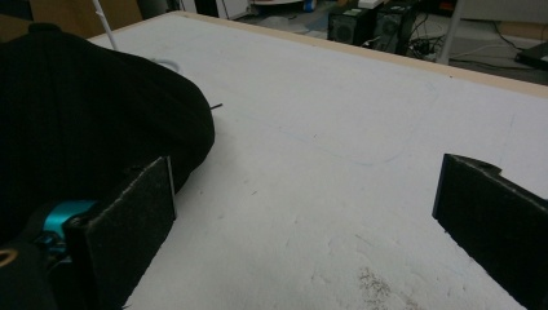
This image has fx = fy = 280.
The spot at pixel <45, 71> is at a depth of 17.2 cm.
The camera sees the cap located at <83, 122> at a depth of 17.1 cm.
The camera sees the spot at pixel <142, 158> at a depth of 18.5 cm.
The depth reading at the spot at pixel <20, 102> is 15.9 cm.
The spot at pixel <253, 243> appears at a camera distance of 19.0 cm.
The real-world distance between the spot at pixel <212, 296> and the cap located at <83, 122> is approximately 13.2 cm.
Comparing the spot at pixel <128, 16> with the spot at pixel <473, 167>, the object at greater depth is the spot at pixel <128, 16>.
